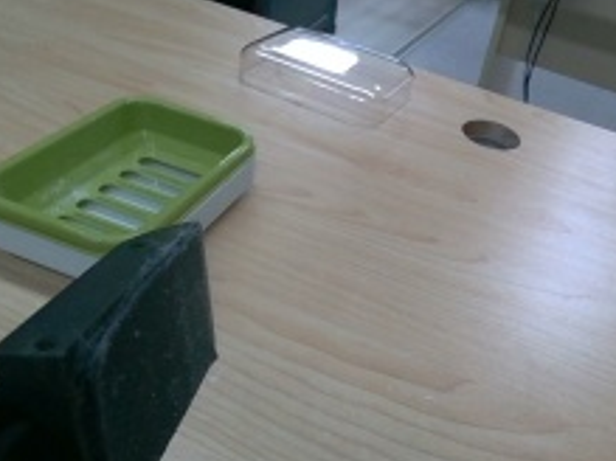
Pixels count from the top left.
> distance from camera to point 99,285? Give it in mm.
The depth is 79 mm.
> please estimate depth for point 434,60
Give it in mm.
Roughly 2446 mm from the viewpoint.
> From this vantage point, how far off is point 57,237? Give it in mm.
I'd say 304 mm.
